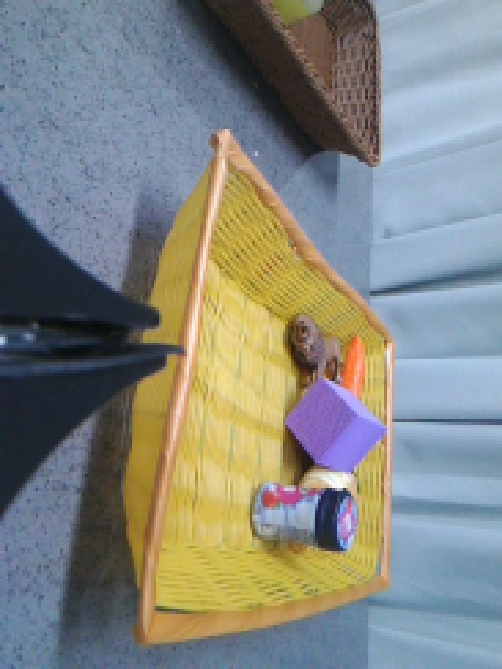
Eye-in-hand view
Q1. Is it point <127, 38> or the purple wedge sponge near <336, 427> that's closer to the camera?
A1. point <127, 38>

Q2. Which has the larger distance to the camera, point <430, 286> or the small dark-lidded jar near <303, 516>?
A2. point <430, 286>

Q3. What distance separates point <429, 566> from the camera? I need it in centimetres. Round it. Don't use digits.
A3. sixty-six centimetres

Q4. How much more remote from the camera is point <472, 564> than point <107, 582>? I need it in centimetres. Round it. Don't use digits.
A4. thirty-one centimetres

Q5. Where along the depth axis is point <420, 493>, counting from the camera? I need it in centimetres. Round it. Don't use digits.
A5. sixty-eight centimetres

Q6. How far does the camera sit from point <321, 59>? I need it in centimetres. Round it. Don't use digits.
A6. sixty-six centimetres

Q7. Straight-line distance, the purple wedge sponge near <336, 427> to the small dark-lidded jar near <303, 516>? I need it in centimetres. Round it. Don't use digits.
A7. nine centimetres

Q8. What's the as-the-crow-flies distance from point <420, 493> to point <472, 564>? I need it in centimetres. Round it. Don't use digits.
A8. ten centimetres

